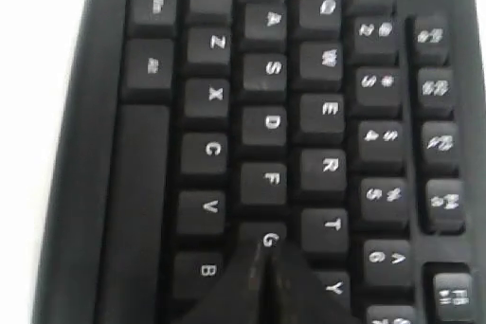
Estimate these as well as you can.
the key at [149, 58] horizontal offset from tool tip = 3.8 cm left.
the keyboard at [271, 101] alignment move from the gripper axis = 0.2 cm right, 4.0 cm up.
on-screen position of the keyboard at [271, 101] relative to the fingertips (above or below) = Above.
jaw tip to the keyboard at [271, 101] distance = 6.5 cm.
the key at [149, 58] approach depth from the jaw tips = 5.9 cm.
